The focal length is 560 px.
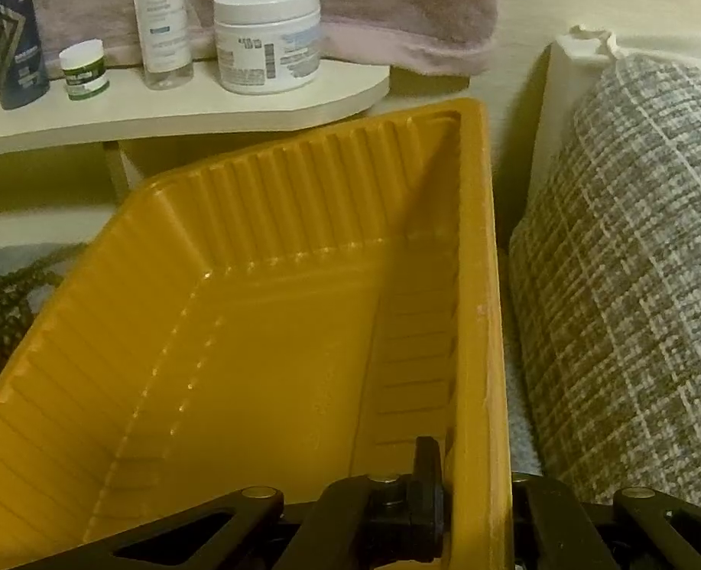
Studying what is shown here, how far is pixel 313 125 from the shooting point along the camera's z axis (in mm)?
312

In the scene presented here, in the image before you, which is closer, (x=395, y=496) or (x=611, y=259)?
(x=395, y=496)

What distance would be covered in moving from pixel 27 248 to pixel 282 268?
231 millimetres

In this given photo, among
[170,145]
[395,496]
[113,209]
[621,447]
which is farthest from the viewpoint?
[113,209]

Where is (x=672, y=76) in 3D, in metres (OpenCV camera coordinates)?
(0.151, -0.104, 0.230)

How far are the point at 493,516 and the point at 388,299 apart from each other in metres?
0.169

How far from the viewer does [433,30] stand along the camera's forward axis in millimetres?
345

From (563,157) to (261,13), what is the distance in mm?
184

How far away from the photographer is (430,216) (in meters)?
0.278

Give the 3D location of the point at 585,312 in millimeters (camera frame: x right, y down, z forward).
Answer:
(101, 12, 232)

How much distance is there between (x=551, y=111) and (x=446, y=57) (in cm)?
9.5

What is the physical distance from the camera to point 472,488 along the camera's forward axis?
9.3 cm

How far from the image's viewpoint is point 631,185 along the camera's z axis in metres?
0.219

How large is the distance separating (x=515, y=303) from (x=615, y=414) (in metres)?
0.117

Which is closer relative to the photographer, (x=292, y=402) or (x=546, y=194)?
(x=292, y=402)

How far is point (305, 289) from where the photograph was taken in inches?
11.01

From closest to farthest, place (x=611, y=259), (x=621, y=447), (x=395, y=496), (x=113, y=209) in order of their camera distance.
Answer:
(x=395, y=496), (x=621, y=447), (x=611, y=259), (x=113, y=209)

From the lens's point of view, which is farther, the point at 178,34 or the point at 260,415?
the point at 178,34

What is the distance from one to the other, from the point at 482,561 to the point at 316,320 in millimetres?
183

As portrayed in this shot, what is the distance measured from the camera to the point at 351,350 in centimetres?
23.7

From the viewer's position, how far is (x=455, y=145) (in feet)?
0.893

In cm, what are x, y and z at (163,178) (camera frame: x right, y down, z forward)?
(-10.6, -6.0, 30.7)

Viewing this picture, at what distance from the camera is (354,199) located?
286mm
